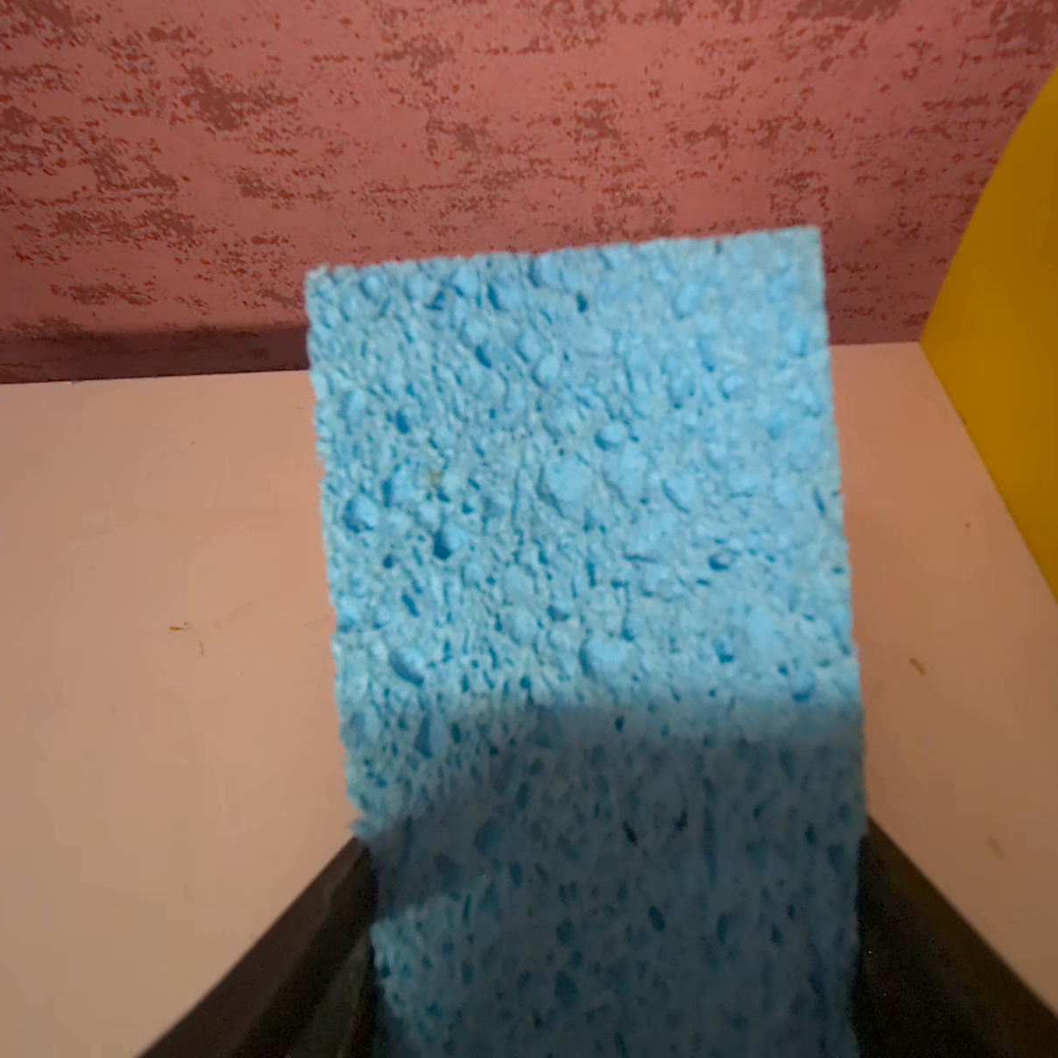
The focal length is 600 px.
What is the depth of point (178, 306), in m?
0.358
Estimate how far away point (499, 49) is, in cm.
25.9
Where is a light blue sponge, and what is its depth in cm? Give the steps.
Pixel: (597, 666)
Endpoints: (338, 682), (850, 640)
Size in the image = √((850 − 338)² + (682 − 640)²) = 514 px
True size ≈ 7.1 cm
Depth = focal length × true size / size in the image = 600 × 7.1 / 514 = 8.3 cm
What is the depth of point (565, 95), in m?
0.272
